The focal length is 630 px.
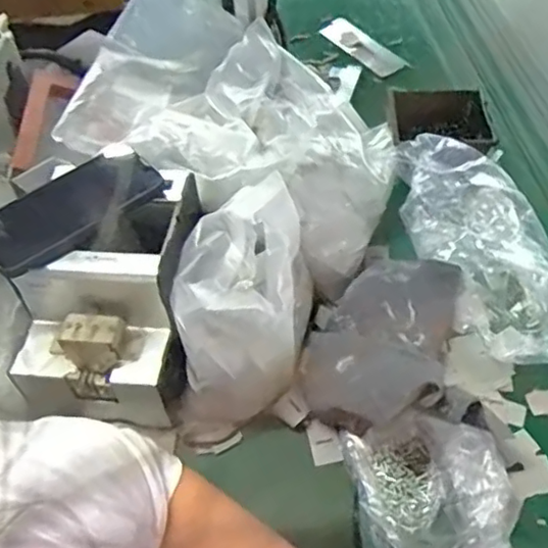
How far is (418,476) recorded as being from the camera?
0.521 metres

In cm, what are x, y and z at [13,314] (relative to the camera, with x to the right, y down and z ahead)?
(-23.5, 3.7, 57.6)

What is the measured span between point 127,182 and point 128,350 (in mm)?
145

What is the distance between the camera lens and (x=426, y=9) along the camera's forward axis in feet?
3.717

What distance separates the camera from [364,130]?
75.4cm

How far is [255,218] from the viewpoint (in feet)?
1.704

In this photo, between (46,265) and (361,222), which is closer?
(46,265)

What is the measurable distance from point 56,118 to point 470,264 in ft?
1.402

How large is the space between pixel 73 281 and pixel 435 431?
1.071 ft

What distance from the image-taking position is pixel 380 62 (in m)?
0.949

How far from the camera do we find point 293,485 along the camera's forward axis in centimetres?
52.9

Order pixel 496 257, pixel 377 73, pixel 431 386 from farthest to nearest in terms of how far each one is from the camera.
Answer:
pixel 377 73 → pixel 496 257 → pixel 431 386

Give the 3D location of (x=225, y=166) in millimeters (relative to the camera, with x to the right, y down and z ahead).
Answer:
(-47, -103, 609)

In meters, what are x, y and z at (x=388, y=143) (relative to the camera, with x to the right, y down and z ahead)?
(0.137, -0.157, 0.755)

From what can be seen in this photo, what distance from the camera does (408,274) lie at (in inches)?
25.01

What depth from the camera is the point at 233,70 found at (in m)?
0.714

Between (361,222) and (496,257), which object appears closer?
(496,257)

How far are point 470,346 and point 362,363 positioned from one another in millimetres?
143

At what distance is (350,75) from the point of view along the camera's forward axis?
3.071 feet

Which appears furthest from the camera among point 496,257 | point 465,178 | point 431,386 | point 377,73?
point 377,73

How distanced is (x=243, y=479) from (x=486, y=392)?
234 mm

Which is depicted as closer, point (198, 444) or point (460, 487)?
point (460, 487)
